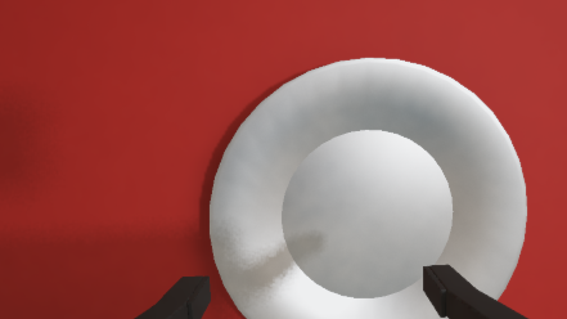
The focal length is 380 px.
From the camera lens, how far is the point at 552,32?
243mm

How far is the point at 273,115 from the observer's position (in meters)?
0.241

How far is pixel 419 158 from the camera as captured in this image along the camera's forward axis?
0.252 m

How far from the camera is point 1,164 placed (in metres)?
0.269

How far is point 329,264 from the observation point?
0.264m

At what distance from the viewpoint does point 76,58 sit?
259mm

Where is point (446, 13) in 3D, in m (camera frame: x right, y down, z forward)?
(0.110, -0.098, 0.245)

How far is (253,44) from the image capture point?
253mm

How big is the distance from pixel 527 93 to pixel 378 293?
0.577 ft

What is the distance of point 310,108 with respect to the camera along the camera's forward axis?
24.3 centimetres

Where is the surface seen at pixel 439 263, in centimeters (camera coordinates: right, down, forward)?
(11.2, 7.4, 25.9)

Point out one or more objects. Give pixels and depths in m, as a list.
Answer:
- plate (364, 211): 0.258 m
